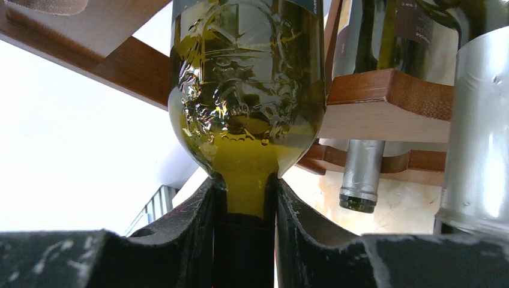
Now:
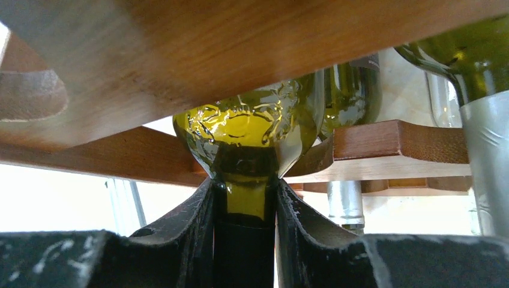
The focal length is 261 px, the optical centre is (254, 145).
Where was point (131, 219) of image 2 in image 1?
hidden
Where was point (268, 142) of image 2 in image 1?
moved
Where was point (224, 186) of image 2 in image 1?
moved
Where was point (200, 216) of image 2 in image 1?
on the gripper
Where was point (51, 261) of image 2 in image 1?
on the gripper
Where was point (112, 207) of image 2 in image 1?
hidden
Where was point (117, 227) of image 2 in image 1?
hidden
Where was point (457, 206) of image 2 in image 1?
out of view
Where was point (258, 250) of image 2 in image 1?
moved
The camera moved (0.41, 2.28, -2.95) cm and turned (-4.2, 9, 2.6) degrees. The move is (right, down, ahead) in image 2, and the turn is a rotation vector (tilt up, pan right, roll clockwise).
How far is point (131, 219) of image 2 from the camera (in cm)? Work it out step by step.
In image 1: hidden, so can't triangulate
Estimated depth ≈ 46.6 cm
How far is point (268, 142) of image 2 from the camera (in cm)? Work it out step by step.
In image 1: it moved, so can't triangulate
Estimated depth ≈ 10.0 cm
